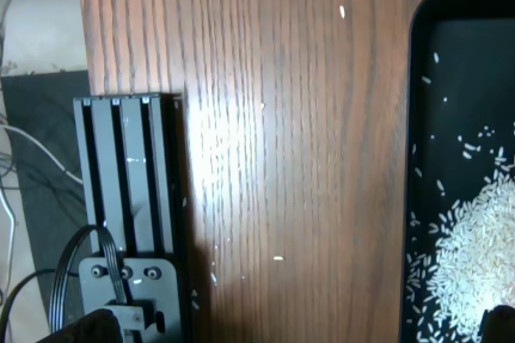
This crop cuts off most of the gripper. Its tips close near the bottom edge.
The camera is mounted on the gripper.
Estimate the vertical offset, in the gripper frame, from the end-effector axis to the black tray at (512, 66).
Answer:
Up 0.040 m
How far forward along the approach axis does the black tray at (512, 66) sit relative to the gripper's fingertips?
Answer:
0.166 m
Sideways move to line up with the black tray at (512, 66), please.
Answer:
Right 0.126 m
